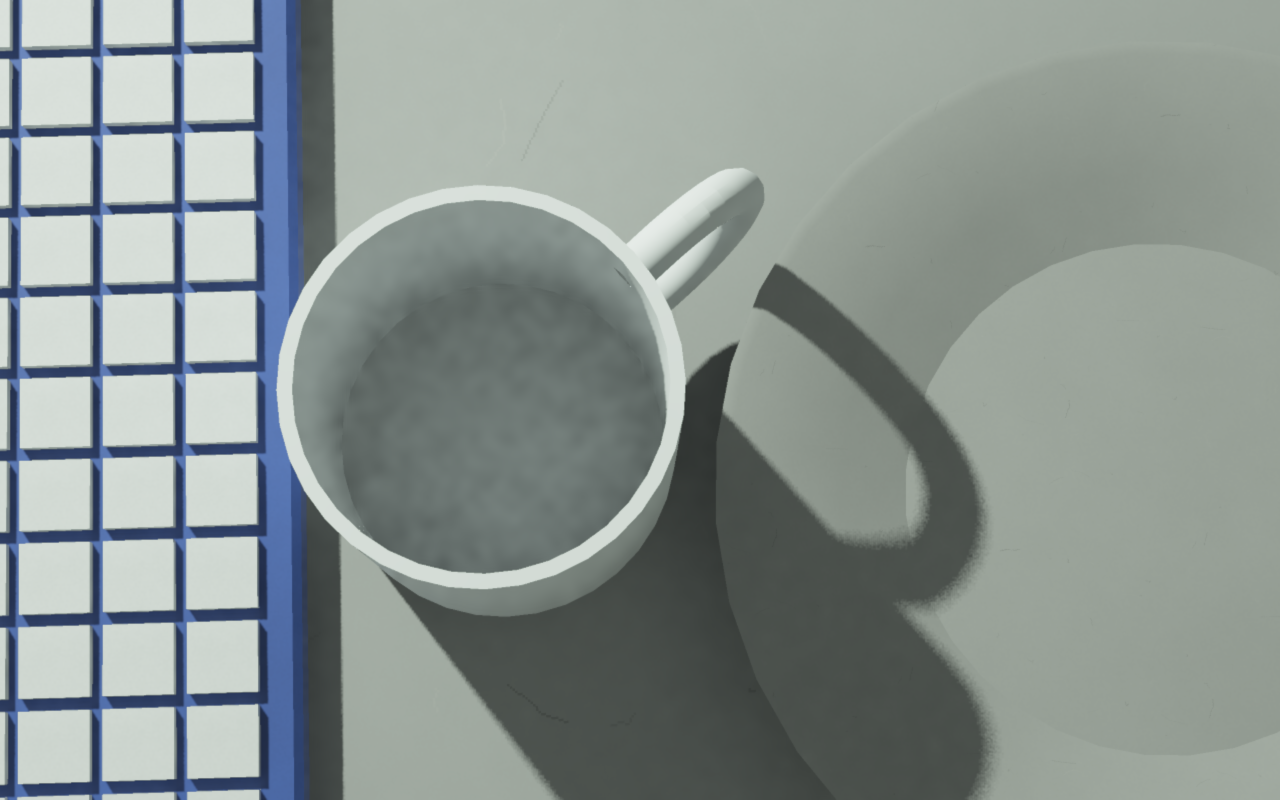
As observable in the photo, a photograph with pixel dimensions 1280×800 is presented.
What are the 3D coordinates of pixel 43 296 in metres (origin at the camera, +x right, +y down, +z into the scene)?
(-0.139, -0.024, 0.571)

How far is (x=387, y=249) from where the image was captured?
1.683 feet

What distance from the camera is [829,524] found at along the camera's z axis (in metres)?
0.568

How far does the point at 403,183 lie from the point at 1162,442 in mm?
190

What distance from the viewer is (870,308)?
575mm

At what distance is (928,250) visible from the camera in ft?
1.895

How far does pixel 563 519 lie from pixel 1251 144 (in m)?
0.184

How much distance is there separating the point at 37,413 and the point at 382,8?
5.04 inches

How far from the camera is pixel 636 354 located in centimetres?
58.0

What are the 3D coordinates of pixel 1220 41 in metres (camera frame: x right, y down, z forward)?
(0.141, -0.087, 0.597)

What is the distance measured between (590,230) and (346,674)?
138mm

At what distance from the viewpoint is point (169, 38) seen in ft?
1.895

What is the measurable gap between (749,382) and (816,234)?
0.038 metres

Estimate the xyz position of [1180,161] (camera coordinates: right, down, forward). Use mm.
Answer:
(128, -56, 581)

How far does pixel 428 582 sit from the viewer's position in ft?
1.596

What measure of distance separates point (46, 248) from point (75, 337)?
0.022 metres

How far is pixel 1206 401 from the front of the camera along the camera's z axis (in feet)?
1.903

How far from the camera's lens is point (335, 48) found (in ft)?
1.953
